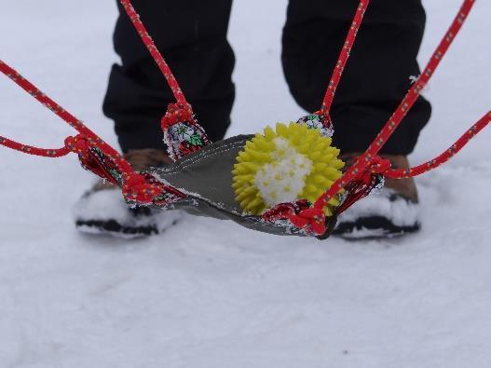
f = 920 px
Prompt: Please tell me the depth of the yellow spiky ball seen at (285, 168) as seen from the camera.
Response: 0.73 m

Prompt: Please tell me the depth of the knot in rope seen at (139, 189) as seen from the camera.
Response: 0.66 m

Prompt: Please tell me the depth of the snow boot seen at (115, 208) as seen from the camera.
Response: 1.01 m

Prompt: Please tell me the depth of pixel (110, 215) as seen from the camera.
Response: 1.00 m

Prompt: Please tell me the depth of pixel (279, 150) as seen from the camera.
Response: 0.74 m

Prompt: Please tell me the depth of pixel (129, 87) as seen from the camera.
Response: 1.08 m

